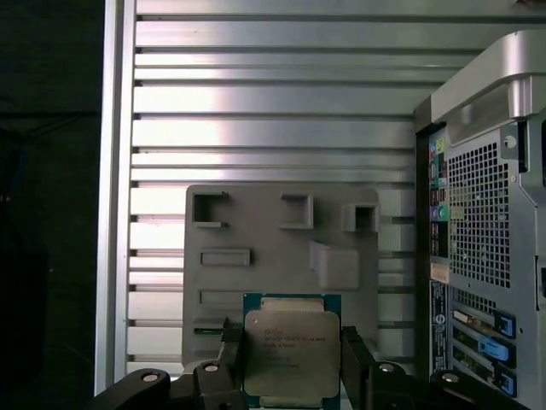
**Can you tell how far the grey fixture at (x=281, y=248) is from the camera?**
38.2 cm

**Can you tell how far the cpu at (x=291, y=350) is from the camera?**
15.0 cm

**Can you tell how far the spot at (x=75, y=105) is from the camera?**
123.5 cm

**Can you tell how far the spot at (x=68, y=50) is from the camera?**
125.0 cm

**Can you tell how far the spot at (x=459, y=181) is from the camera?**
31.3 cm

